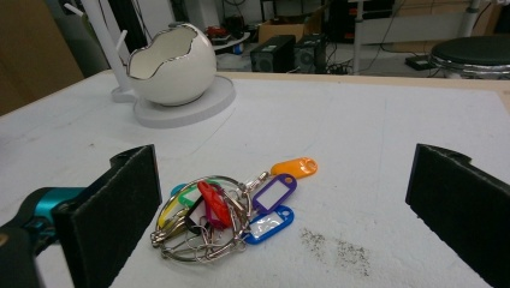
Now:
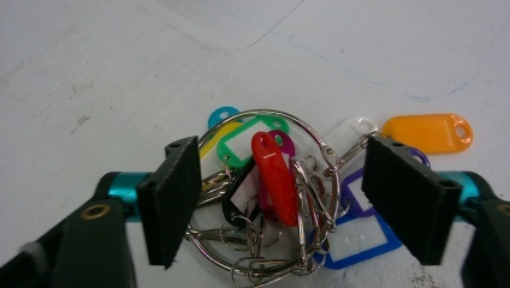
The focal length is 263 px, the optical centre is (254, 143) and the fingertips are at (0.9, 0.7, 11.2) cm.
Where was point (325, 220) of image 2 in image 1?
[245, 215]
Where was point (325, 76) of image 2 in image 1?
[238, 157]
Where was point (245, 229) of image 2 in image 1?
[201, 234]
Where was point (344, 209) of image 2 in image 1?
[255, 209]
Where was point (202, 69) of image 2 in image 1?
[162, 170]
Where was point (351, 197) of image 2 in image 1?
[259, 204]
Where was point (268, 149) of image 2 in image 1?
[208, 189]
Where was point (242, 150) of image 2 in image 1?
[193, 197]
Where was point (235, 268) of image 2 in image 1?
[197, 257]
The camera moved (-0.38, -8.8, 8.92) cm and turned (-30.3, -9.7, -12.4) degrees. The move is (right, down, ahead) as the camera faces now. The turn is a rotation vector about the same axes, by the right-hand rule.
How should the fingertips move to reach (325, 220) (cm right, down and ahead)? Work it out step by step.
Same point in image 1: (245, 215)
Lens distortion: small
Without the rotation = (245, 215) rotated by (30.3, 9.7, 12.4) degrees = (291, 75)
Shift in y = 75 − 220 = -145 px
Pixels from centre = 75 − 143 = -68 px
Depth = (focal length × move down − pixels from centre × move ahead) ÷ shift = (263 × (-8.8) − (-68) × 8.92) ÷ (-145) = (-2314.4 − (-606.56)) ÷ (-145) = -1707.84 ÷ (-145) = 11.8 cm
Right of the camera = (x − centre x) × depth ÷ focal length = (325 − 254) × 11.8 ÷ 263 = 3.2 cm
Down from the camera = (y − centre y) × depth ÷ focal length = (220 − 143) × 11.8 ÷ 263 = 3.5 cm
From the fingertips = (right, down, depth) − fingertips = (3.2, 3.5, 11.8) − (0.9, 0.7, 11.2) = (2.3, 2.8, 0.6) cm
Is that point where the fingertips would close? no
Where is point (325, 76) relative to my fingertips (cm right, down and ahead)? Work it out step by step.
Same point in image 1: (238, 157)
Lens distortion: small
Without the rotation = (238, 157) rotated by (30.3, 9.7, 12.4) degrees = (298, 9)
Shift in y = 9 − 76 = -67 px
Pixels from centre = 9 − 143 = -134 px
Depth = (focal length × move down − pixels from centre × move ahead) ÷ shift = (263 × (-8.8) − (-134) × 8.92) ÷ (-67) = (-2314.4 − (-1195.28)) ÷ (-67) = -1119.12 ÷ (-67) = 16.7 cm
Right of the camera = (x − centre x) × depth ÷ focal length = (325 − 254) × 16.7 ÷ 263 = 4.5 cm
Down from the camera = (y − centre y) × depth ÷ focal length = (76 − 143) × 16.7 ÷ 263 = -4.3 cm
From the fingertips = (right, down, depth) − fingertips = (4.5, -4.3, 16.7) − (0.9, 0.7, 11.2) = (3.6, -5.0, 5.5) cm
Is that point where the fingertips would close? no
